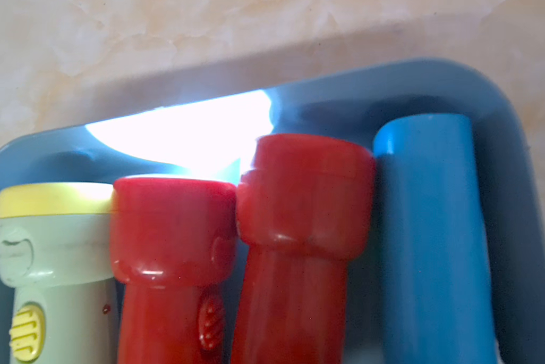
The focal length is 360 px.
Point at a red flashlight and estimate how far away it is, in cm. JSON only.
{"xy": [173, 217], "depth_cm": 11.5}
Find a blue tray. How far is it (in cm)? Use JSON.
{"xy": [343, 104], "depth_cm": 12.2}
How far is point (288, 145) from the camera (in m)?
0.11
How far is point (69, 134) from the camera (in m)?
0.13
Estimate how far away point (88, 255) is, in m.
0.12
